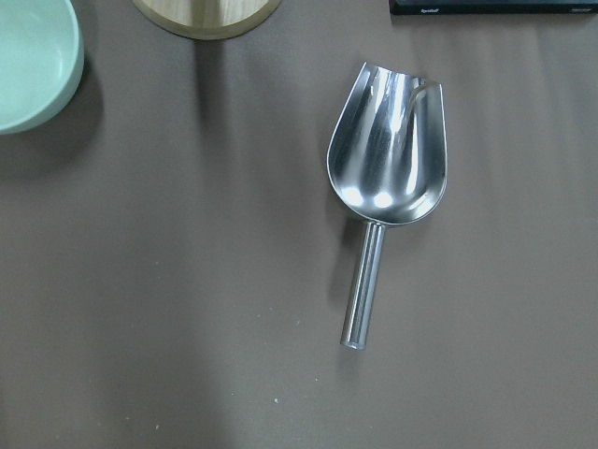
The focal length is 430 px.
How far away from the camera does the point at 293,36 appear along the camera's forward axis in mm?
379

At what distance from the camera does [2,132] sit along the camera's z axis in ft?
0.997

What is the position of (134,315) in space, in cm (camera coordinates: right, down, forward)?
(-13.5, 7.5, 35.0)

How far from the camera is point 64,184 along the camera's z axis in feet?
1.156

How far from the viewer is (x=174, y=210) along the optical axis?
0.359 meters

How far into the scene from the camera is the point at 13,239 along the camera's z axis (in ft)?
1.134

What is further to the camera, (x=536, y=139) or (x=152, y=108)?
(x=536, y=139)

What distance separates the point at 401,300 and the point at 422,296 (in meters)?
0.019

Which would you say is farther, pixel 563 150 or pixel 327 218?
pixel 563 150

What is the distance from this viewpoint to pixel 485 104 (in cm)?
39.0

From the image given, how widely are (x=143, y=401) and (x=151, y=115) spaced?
0.768ft

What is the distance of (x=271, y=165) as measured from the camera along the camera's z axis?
0.369 meters

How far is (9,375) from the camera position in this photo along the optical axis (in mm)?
338

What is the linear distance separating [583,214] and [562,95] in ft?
0.365

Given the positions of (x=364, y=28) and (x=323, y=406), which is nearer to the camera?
(x=323, y=406)

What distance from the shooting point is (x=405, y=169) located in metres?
0.353

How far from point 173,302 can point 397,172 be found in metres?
0.212

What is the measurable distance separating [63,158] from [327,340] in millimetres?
265

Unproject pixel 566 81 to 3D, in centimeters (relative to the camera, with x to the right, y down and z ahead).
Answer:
(24.7, -13.1, 39.9)

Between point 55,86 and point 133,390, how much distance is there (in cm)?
25.2

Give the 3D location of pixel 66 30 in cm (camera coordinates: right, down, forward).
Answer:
(-17.7, -14.6, 32.7)
